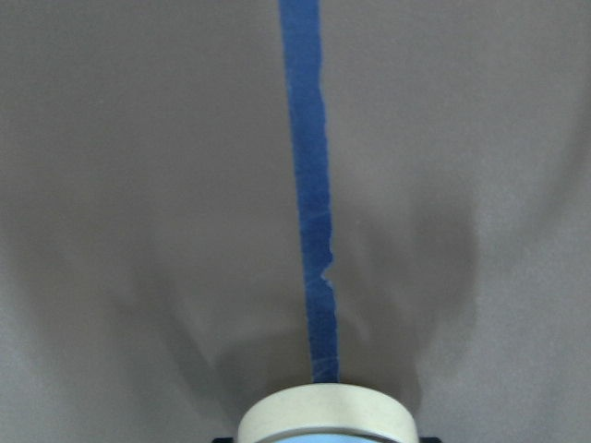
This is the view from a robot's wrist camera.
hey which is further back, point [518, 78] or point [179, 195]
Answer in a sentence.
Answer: Point [179, 195], it's more distant.
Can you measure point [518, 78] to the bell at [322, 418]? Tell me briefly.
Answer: Somewhere around 106 mm.
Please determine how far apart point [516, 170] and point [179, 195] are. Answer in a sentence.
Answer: That's roughly 100 mm.
